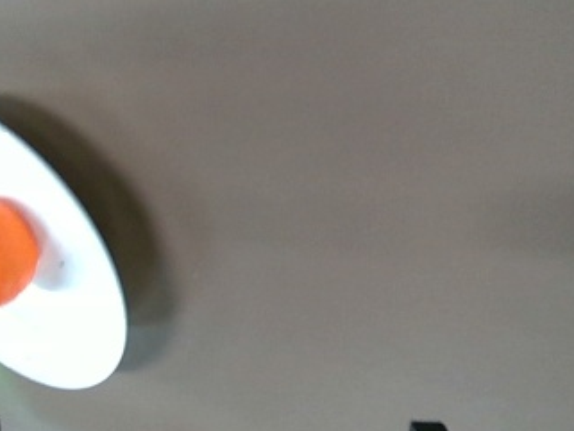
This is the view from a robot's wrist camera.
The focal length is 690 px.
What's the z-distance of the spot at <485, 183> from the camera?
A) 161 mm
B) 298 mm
B) 298 mm
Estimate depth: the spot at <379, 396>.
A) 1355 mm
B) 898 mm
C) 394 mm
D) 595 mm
C) 394 mm
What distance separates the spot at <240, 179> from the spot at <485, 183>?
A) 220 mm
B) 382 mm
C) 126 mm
C) 126 mm
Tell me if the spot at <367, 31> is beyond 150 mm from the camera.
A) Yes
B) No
A) Yes
